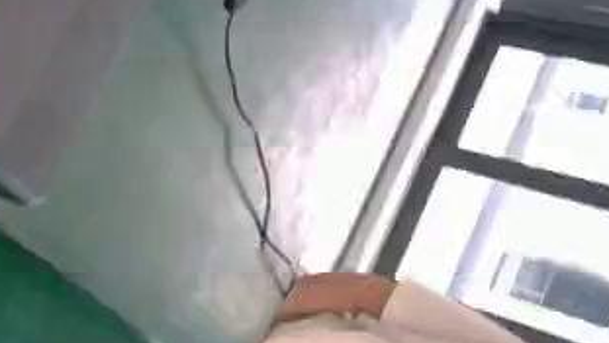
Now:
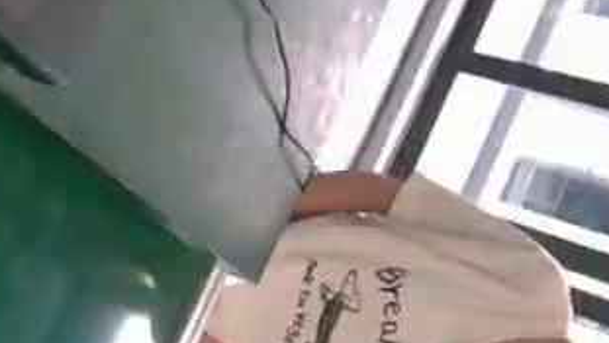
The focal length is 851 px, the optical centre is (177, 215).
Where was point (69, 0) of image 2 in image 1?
[42, 121]
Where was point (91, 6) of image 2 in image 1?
[64, 126]
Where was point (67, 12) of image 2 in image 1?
[40, 133]
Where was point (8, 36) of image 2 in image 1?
out of view
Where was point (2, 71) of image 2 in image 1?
out of view
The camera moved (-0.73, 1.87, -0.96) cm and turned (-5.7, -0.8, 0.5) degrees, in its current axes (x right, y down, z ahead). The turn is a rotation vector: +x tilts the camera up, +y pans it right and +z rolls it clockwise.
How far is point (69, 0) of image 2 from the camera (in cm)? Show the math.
Same point in image 1: (42, 121)
Lens distortion: small
With the camera's turn undone = (42, 121) rotated by (5.7, 0.8, -0.5) degrees = (51, 36)
Parallax in y = 36 − 0 = 36 px
Pixels from centre = 36 − 215 = -179 px
Depth = (focal length × move down − pixels from centre × move ahead) / parallax = (851 × 1.87 − (-179) × (-0.96)) / 36 = (1591.37 − 171.84) / 36 = 1419.53 / 36 = 39.4 cm
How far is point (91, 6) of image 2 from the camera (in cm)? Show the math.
Same point in image 1: (64, 126)
Lens distortion: small
With the camera's turn undone = (64, 126) rotated by (5.7, 0.8, -0.5) degrees = (73, 40)
Parallax in y = 40 − 6 = 34 px
Pixels from centre = 40 − 215 = -175 px
Depth = (focal length × move down − pixels from centre × move ahead) / parallax = (851 × 1.87 − (-175) × (-0.96)) / 34 = (1591.37 − 168) / 34 = 1423.37 / 34 = 41.9 cm
